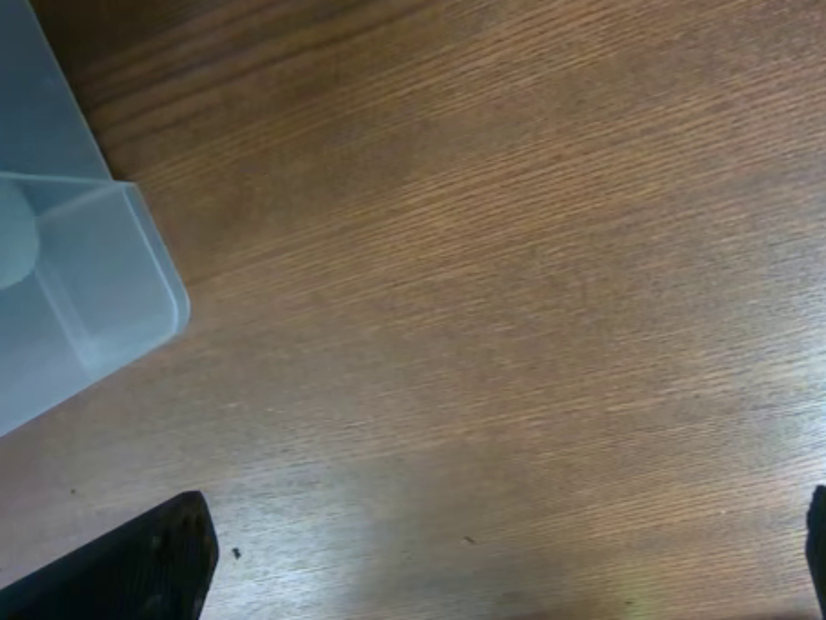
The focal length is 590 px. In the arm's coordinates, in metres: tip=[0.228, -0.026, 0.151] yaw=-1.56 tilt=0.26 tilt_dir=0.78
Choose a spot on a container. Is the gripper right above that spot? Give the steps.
Container: at (51, 286)
Where the gripper would land: (567, 300)
Gap right in the image ≈ -0.259 m
Gap up in the image ≈ -0.005 m, ignoring height (the point only appears above the landing spot because of the viewpoint)
Image right, in the arm's axes = (cos(yaw), sin(yaw)) = (cos(-1.56), sin(-1.56)) = (0.011, -1.000)
Image up, in the arm's axes = (-sin(yaw), cos(yaw)) = (1.000, 0.011)
Move = gap right * image right + gap up * image up = -0.259 * (0.011, -1.000) + (-0.005) * (1.000, 0.011) = (-0.008, 0.259) m
New position = tip + move = (0.228, -0.026) + (-0.008, 0.259) = (0.220, 0.233) m
Length of the move = sqrt((-0.008)^2 + 0.259^2) = 0.259 m
Lined up (within 0.02 m)? 0.259 >= 0.02, so no
